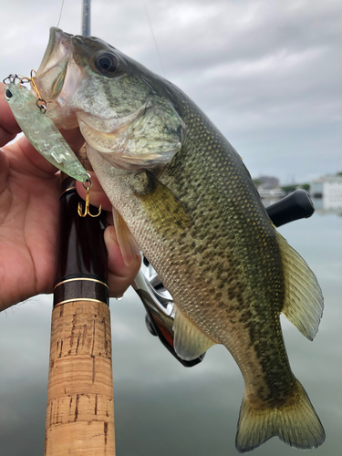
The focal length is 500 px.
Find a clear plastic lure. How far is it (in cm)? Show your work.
Position in the image: (42, 131)
Edge pixels: (6, 85), (82, 181)
Span in the image = √((82 - 6)² + (181 - 85)²) = 122 px
Physical span ≈ 5.0 cm
Depth = focal length × physical span / span in the image = 500 × 5.0 / 122 = 20.5 cm
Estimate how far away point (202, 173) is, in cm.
23.3
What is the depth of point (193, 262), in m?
0.230
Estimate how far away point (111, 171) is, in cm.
22.9
